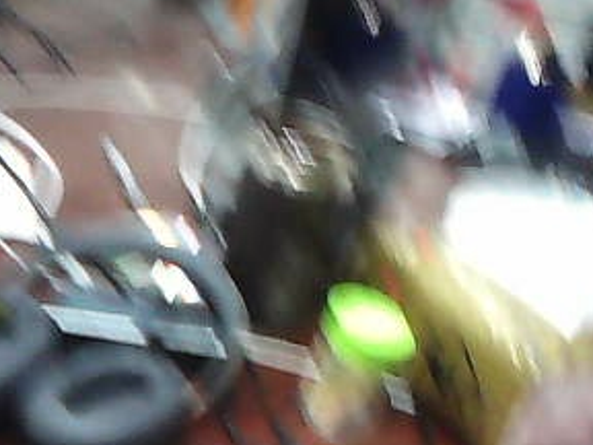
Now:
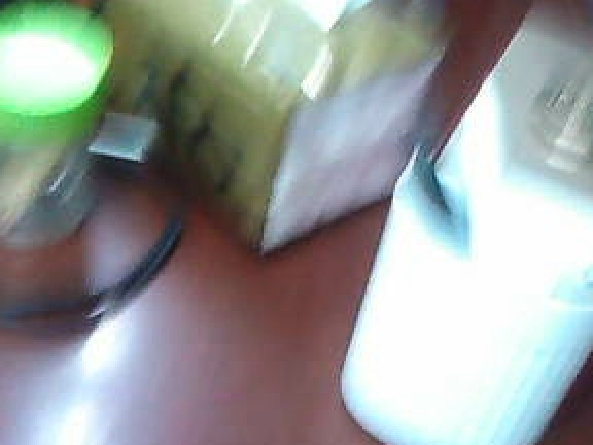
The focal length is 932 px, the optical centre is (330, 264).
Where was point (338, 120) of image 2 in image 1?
[568, 402]
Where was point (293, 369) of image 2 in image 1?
out of view
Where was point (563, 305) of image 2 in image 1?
out of view
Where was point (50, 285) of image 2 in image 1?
out of view
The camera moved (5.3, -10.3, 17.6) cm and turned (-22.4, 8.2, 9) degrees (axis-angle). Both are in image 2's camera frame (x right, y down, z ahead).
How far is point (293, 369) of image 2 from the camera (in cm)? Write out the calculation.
Match in image 1: out of view, so can't triangulate
Estimated depth ~ 39.3 cm
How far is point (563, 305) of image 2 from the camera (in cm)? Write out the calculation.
Match in image 1: out of view, so can't triangulate
Estimated depth ~ 30.6 cm
